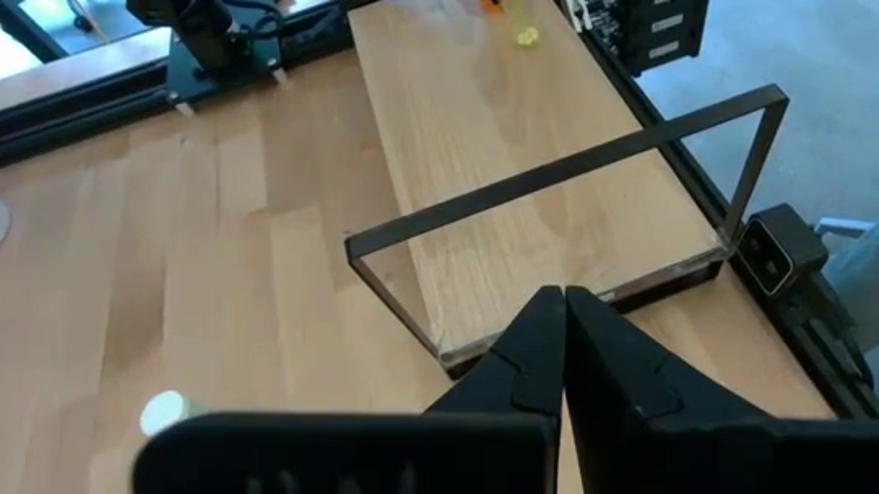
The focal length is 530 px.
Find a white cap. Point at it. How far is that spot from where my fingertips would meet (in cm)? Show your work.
Where the fingertips would meet: at (563, 315), depth ≈ 11.0 cm
White cap: at (169, 407), depth ≈ 31.2 cm
Ahead = object depth - fingertip depth = 31.2 - 11.0 = 20.2 cm
Right of the fingertips ≈ -21.7 cm
Down from the fingertips ≈ 9.1 cm
Total distance = √(ahead² + right² + down²) = √(20.2² + (-21.7)² + 9.1²) = 31.0 cm
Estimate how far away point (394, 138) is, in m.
0.438
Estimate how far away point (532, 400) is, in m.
0.062
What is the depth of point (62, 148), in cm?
56.5
